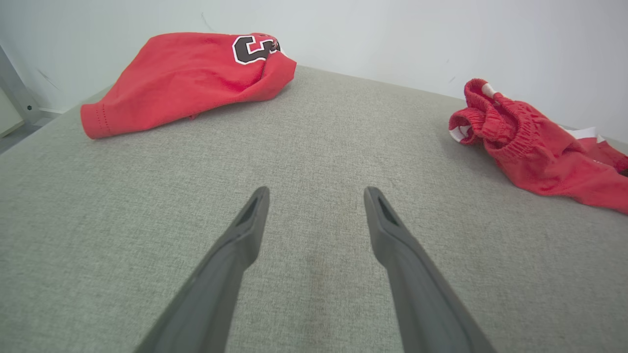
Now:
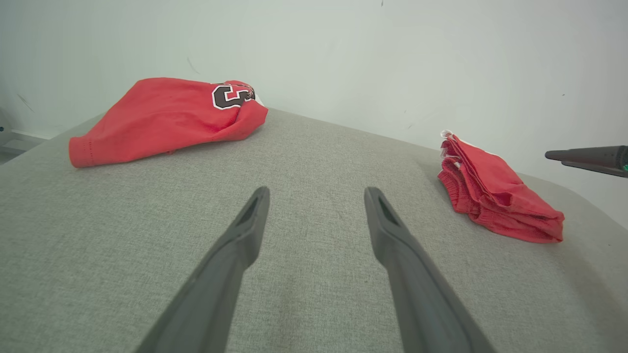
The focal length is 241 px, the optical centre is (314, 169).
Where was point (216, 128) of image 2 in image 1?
[240, 86]
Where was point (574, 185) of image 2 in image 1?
out of view
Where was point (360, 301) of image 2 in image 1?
hidden
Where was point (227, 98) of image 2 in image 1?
[250, 50]
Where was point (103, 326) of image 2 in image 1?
[136, 319]
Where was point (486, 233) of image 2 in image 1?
[565, 200]
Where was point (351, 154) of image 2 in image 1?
[395, 111]
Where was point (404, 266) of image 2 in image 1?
on the gripper
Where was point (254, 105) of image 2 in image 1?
[281, 57]
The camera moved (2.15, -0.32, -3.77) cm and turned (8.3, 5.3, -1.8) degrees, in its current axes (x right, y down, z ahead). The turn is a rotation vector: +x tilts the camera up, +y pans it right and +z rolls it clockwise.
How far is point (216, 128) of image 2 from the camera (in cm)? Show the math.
Match in image 1: (240, 86)
Lens distortion: small
With the camera's turn undone = (240, 86) rotated by (-8.3, -5.3, 1.8) degrees = (220, 119)
Disparity in y = 119 - 128 = -9 px, too small to triangulate
Depth ≈ 29.1 cm
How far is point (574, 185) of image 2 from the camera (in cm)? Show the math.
Match in image 1: out of view, so can't triangulate
Depth ≈ 73.5 cm
